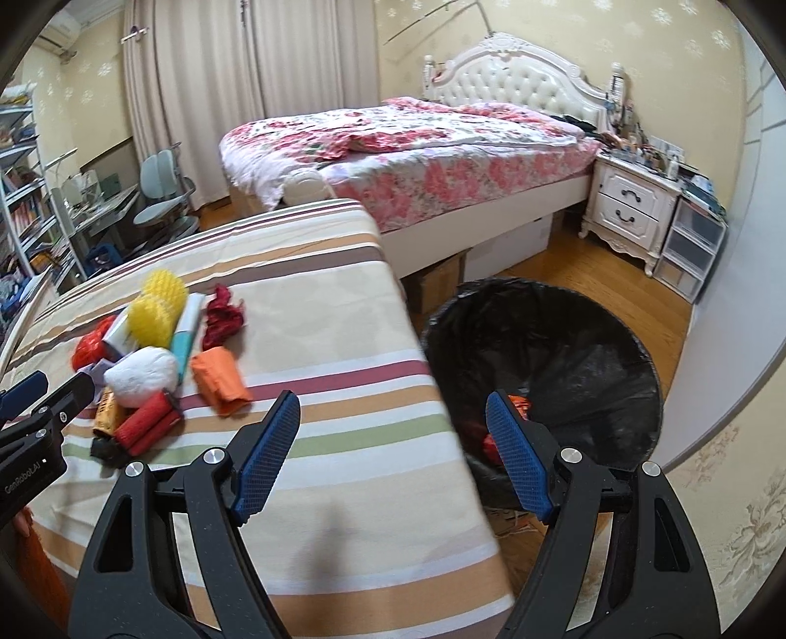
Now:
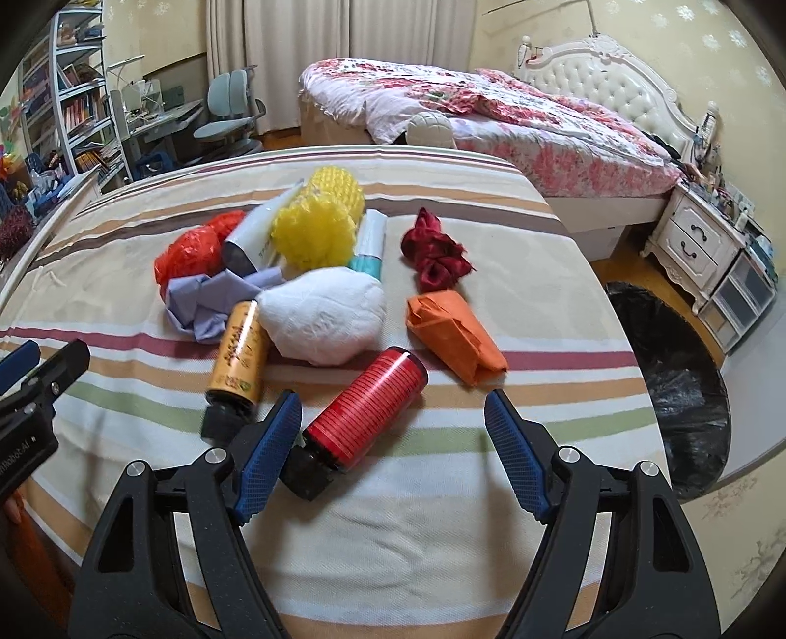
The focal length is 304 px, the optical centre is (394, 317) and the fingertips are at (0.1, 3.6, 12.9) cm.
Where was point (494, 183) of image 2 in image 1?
[319, 229]
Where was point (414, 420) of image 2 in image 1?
[173, 443]
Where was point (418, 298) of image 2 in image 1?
[195, 357]
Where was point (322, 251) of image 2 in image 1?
[153, 336]
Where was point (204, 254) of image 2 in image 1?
[91, 350]
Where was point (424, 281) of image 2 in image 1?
[204, 343]
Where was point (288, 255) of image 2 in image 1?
[140, 341]
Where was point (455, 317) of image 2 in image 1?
[205, 367]
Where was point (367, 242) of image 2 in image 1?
[182, 321]
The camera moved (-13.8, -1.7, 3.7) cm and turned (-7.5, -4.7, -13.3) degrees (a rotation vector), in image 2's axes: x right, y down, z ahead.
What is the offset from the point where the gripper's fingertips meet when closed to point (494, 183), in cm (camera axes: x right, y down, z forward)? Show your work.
In image 1: (319, 229)
Lens distortion: too large to triangulate
Estimated depth ≈ 29.2 cm
Right of the camera ≈ 10.9 cm
Down from the camera ≈ -14.5 cm
Offset = (right, down, depth) − fingertips = (10.9, -14.5, 29.2) − (0.1, 3.6, 12.9) = (10.8, -18.1, 16.3) cm
Would closing now pinch that exact spot? no
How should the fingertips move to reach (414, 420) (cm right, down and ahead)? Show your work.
In image 1: (173, 443)
Lens distortion: too large to triangulate
Estimated depth ≈ 12.5 cm
Right of the camera ≈ 0.9 cm
Down from the camera ≈ 4.4 cm
Offset = (right, down, depth) − fingertips = (0.9, 4.4, 12.5) − (0.1, 3.6, 12.9) = (0.8, 0.8, -0.4) cm
Would closing now pinch that exact spot? yes
